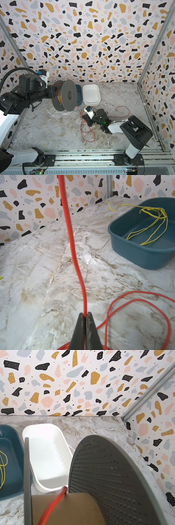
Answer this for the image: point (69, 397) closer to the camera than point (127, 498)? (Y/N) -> N
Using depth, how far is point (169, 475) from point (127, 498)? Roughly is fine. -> 33 inches
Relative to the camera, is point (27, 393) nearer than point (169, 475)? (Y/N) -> Y
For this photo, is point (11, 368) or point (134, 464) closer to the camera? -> point (134, 464)
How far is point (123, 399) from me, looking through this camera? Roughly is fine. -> 36 inches
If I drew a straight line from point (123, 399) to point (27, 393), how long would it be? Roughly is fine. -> 20 inches
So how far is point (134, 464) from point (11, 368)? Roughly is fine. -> 21 inches
